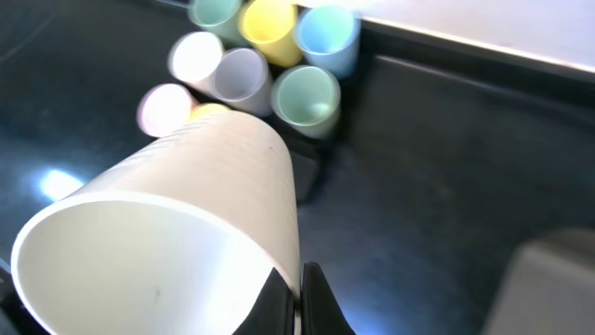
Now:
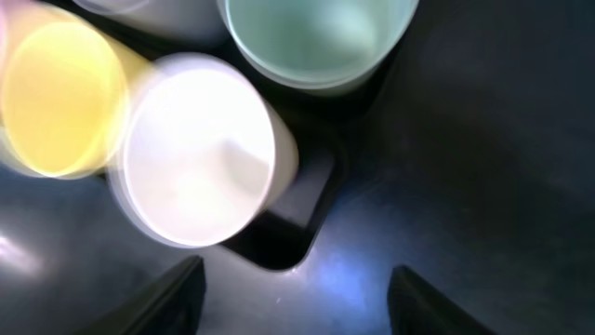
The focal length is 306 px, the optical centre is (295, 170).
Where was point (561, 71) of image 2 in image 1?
[421, 126]
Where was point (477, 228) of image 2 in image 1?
[388, 201]
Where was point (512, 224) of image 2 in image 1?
[405, 198]
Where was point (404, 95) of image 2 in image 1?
[350, 137]
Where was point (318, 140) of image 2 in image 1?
[309, 159]
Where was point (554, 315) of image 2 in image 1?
[429, 246]
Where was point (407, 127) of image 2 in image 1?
[352, 152]
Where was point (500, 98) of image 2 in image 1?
[395, 138]
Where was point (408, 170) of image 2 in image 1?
[353, 173]
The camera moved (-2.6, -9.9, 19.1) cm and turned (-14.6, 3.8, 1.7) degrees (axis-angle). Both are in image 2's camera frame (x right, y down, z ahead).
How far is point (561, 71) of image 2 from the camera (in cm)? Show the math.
In image 1: (421, 126)
Lens distortion: small
Without the rotation = (421, 126) rotated by (14.6, -3.8, -1.7) degrees = (403, 40)
Parallax in x = 403 - 561 = -158 px
Pixels from centre = 403 - 295 = 108 px
Depth = (focal length * move right - pixels from centre * move ahead) / parallax = (306 * (-2.6) - 108 * 19.1) / (-158) = (-795.6 - 2062.8) / (-158) = -2858.4 / (-158) = 18.1 cm
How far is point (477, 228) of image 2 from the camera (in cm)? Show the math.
In image 1: (388, 201)
Lens distortion: small
Without the rotation = (388, 201) rotated by (14.6, -3.8, -1.7) degrees = (366, 120)
Parallax in x = 366 - 477 = -111 px
Pixels from centre = 366 - 295 = 71 px
Depth = (focal length * move right - pixels from centre * move ahead) / parallax = (306 * (-2.6) - 71 * 19.1) / (-111) = (-795.6 - 1356.1) / (-111) = -2151.7 / (-111) = 19.4 cm
